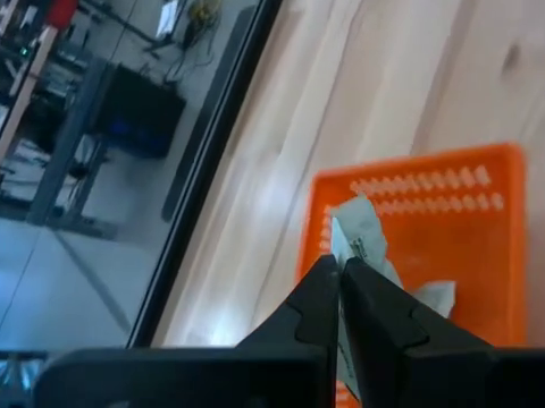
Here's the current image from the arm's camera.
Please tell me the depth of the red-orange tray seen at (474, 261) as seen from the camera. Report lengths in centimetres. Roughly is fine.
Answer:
19 centimetres
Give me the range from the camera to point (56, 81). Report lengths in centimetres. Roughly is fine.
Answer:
259 centimetres
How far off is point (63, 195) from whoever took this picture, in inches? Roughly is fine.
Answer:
107 inches
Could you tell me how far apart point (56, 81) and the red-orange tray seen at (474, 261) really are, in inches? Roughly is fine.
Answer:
118 inches
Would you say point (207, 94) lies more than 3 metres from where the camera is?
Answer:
nope
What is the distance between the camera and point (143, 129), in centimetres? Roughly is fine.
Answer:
242 centimetres
